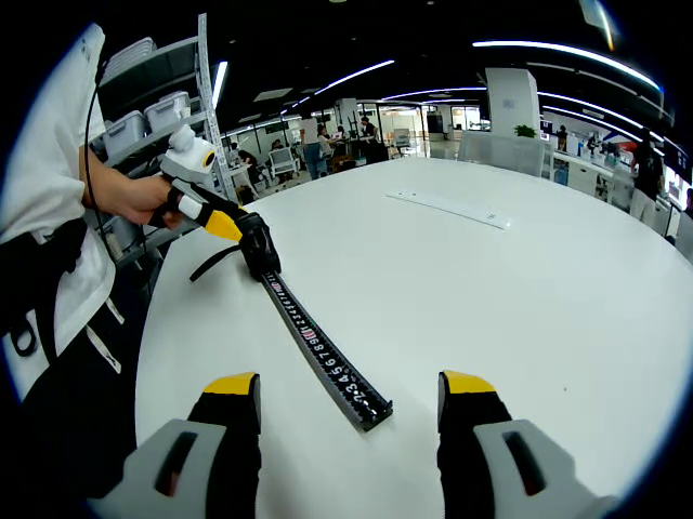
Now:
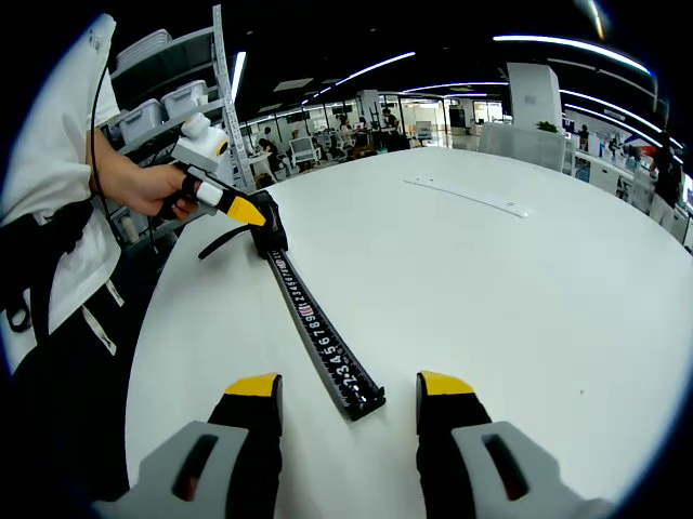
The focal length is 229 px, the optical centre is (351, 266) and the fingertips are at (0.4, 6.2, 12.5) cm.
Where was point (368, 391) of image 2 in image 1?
[377, 404]
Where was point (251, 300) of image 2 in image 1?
[249, 321]
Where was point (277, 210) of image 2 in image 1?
[269, 232]
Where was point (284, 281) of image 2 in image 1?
[282, 305]
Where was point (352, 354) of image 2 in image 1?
[358, 372]
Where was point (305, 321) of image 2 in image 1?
[310, 344]
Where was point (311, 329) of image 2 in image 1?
[316, 351]
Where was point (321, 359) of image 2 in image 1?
[330, 379]
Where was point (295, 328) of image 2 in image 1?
[299, 351]
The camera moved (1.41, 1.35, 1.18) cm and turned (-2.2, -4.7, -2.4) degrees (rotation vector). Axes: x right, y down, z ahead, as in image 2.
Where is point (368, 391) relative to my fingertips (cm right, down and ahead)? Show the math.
Same point in image 1: (377, 404)
Lens distortion: large, but it mostly cancels out here
Without the rotation = (377, 404) rotated by (2.2, 4.7, 2.4) degrees = (390, 395)
Disparity in x = 390 - 368 = 22 px
Pixels from centre = 390 - 351 = 39 px
Depth = (focal length * move right - pixels from centre * move ahead) / disparity = (229 * 1.41 - 39 * 1.18) / 22 = (322.89 - 46.02) / 22 = 276.87 / 22 = 12.6 cm
Right of the camera ~ 1.1 cm
Down from the camera ~ 7.7 cm
From the fingertips = (right, down, depth) - fingertips = (1.1, 7.7, 12.6) - (0.4, 6.2, 12.5) = (0.7, 1.5, 0.1) cm
Would closing now pinch that exact spot? maybe
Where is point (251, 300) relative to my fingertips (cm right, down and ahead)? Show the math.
Same point in image 1: (249, 321)
Lens distortion: too large to triangulate
Estimated depth ~ 23.0 cm
Right of the camera ~ -10.8 cm
Down from the camera ~ 3.7 cm
From the fingertips = (right, down, depth) - fingertips = (-10.8, 3.7, 23.0) - (0.4, 6.2, 12.5) = (-11.2, -2.5, 10.5) cm
Would closing now pinch that exact spot? no
